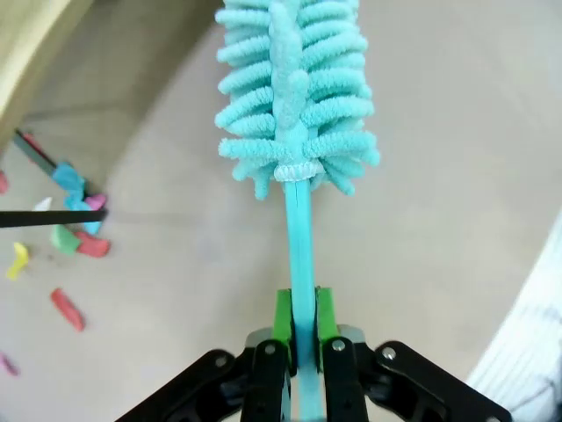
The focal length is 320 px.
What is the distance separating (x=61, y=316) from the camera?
26.4 cm

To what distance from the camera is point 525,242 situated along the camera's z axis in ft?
0.862

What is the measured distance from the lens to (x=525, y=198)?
0.261m

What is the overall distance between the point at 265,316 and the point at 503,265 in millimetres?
237

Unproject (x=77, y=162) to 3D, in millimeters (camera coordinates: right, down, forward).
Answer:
(-200, -53, 261)

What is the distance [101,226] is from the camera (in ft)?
0.860

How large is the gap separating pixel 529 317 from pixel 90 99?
0.515 metres

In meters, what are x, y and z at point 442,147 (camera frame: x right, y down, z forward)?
(0.142, -0.063, 0.260)

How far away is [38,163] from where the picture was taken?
0.261 metres

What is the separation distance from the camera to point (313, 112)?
0.109 m

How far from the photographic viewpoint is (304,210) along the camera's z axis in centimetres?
11.9

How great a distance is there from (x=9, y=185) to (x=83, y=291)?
15.7 centimetres

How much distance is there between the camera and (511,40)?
10.06 inches

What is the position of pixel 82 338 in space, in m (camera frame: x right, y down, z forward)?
(-0.208, 0.126, 0.265)

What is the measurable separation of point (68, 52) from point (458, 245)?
0.448 metres

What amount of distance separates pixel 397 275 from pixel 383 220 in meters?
0.050

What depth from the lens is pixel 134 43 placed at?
258 mm

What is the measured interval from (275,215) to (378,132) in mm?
114
